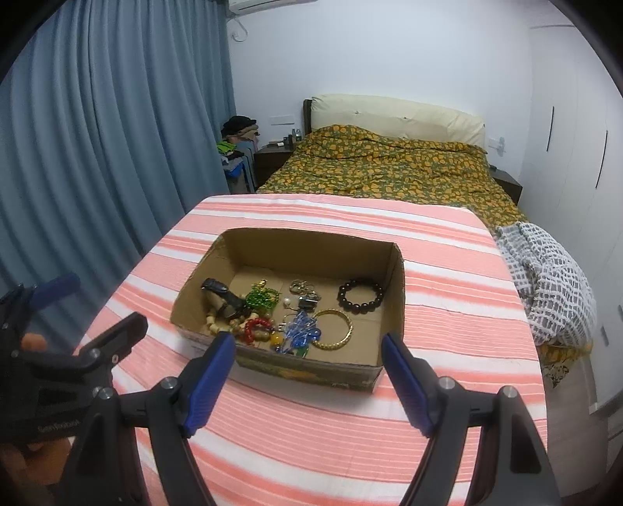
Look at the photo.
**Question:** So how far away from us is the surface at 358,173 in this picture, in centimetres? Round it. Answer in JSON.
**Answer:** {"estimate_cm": 145}

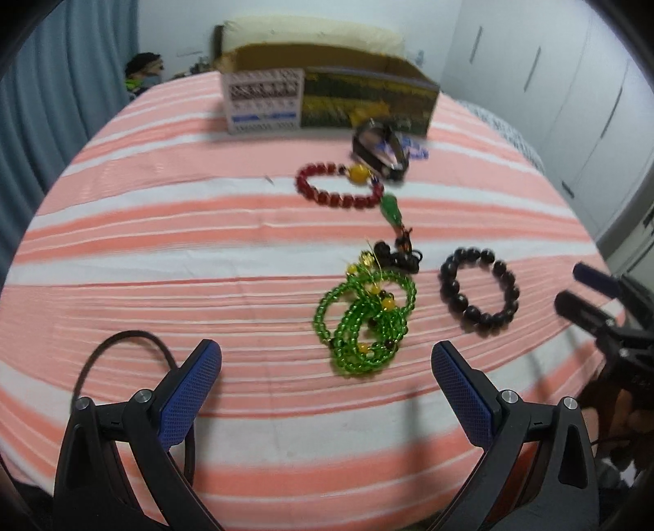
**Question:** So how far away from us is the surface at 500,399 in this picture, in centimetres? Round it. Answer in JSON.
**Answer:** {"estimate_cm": 6}

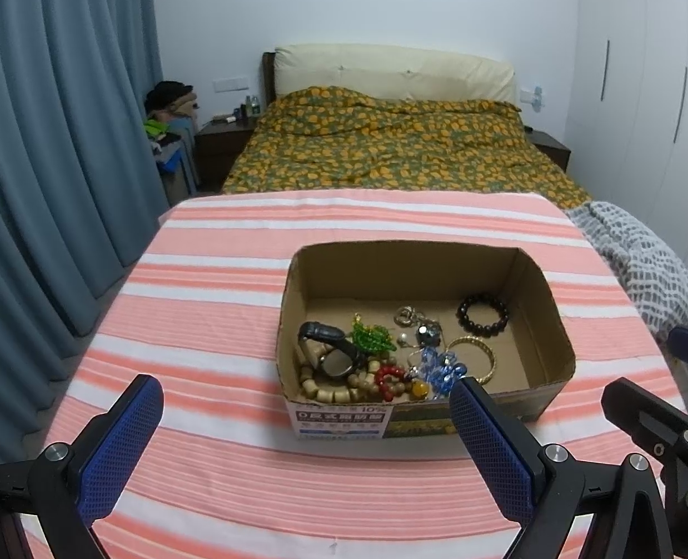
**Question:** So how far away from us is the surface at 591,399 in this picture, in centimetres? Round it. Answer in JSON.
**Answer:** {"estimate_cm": 30}

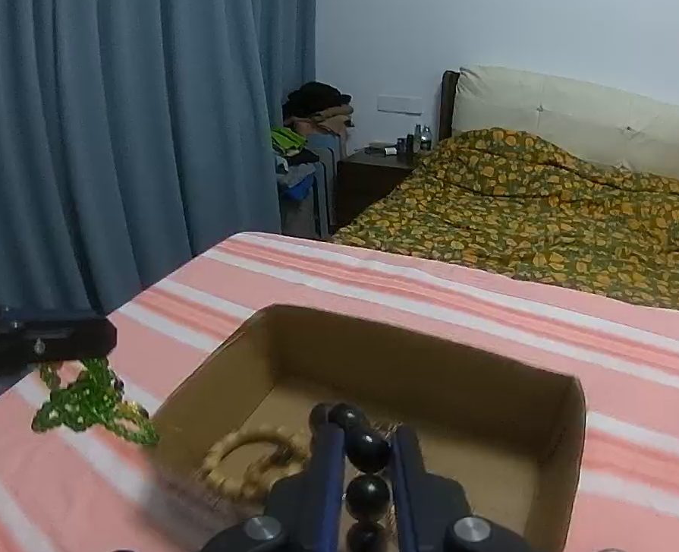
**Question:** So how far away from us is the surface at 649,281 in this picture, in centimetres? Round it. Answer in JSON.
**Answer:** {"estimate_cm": 115}

